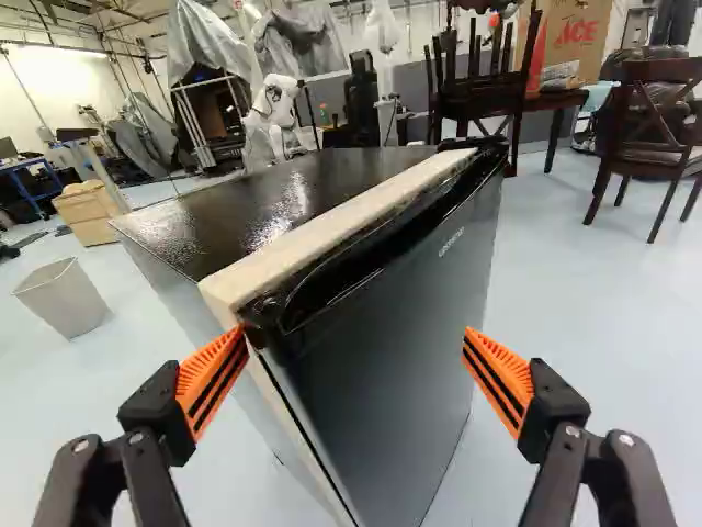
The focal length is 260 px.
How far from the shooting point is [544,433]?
107 millimetres

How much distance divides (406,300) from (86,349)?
190.9 centimetres

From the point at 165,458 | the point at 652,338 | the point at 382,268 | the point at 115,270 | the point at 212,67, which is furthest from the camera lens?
the point at 212,67

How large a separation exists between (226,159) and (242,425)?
5990 millimetres

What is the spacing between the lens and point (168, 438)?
0.334 feet

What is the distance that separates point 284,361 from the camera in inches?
6.35

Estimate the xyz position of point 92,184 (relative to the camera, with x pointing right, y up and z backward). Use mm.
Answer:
(-2469, 809, -2334)

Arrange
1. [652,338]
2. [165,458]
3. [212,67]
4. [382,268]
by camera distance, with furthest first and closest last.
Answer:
1. [212,67]
2. [652,338]
3. [382,268]
4. [165,458]

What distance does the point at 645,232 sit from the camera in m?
1.563

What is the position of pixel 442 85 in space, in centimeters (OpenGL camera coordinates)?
(60.2, 141.8, -196.2)

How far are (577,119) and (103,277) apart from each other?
5485 mm

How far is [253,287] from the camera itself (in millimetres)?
169

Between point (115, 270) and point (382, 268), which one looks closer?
point (382, 268)

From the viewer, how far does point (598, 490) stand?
100 millimetres

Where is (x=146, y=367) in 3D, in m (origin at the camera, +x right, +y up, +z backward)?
(-0.993, -0.430, -1.189)

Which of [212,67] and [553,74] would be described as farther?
[212,67]

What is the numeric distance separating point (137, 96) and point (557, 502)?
9.234 m

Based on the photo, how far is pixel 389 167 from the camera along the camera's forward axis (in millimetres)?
395

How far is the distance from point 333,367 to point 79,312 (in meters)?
1.983

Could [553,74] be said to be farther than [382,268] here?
Yes

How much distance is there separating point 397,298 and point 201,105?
229.73 inches

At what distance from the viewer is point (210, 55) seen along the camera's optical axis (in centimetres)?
387.4

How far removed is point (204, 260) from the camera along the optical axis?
211mm
